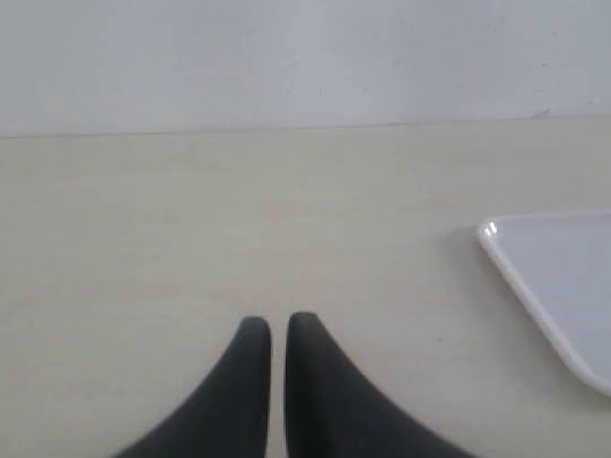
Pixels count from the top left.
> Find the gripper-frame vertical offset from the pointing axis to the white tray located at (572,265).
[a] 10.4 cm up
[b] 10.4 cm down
b
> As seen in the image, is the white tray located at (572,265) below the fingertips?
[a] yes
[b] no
b
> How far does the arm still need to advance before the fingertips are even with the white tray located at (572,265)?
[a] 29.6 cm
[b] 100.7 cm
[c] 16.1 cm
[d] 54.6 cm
a
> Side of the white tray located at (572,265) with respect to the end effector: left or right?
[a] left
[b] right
b
